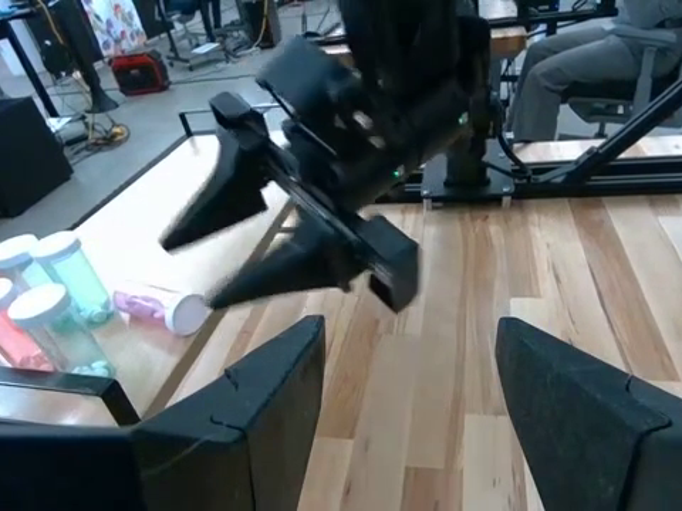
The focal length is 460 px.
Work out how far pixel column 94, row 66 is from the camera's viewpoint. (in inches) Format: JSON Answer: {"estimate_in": 176.3}
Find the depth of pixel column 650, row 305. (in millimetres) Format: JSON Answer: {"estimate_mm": 420}
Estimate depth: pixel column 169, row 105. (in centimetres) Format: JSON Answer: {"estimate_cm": 432.2}
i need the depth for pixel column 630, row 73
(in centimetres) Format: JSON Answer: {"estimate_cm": 126.6}
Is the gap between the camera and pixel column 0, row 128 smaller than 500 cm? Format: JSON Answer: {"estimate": true}
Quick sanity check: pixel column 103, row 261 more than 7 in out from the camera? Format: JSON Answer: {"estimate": true}
